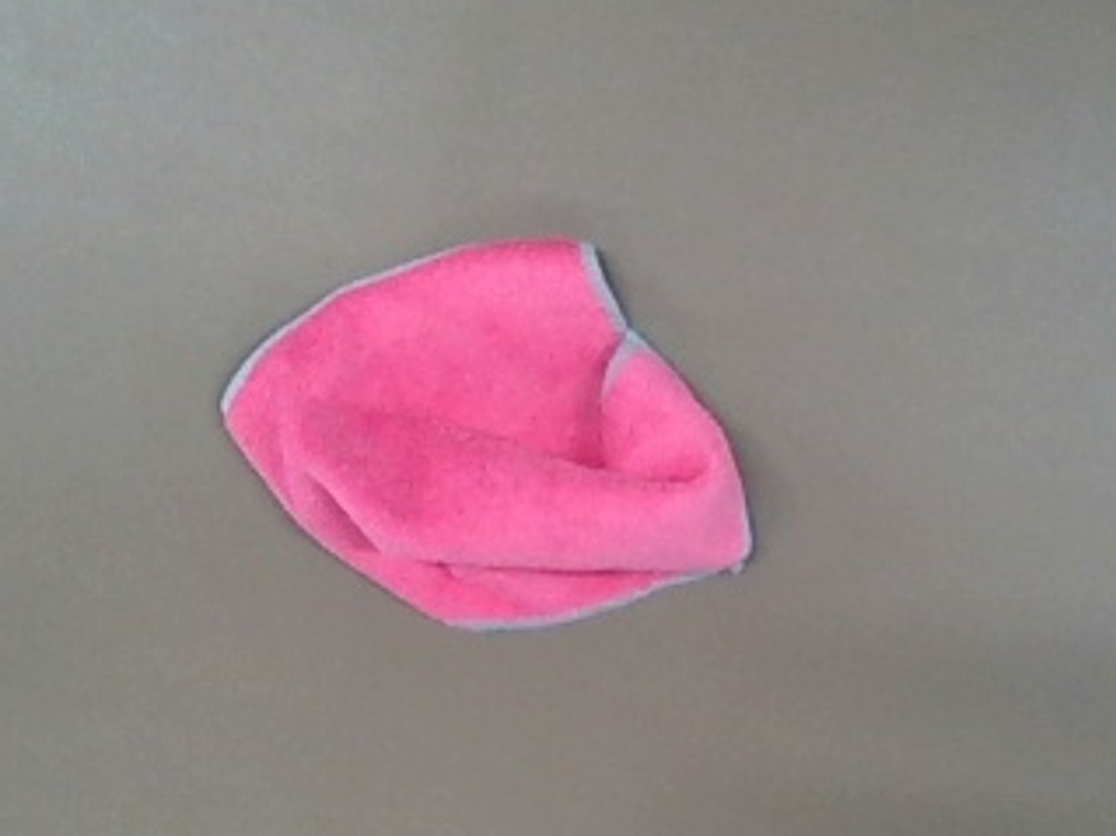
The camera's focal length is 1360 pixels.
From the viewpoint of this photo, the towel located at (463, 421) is 0.556 metres away.
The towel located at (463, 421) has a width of 0.170 metres.
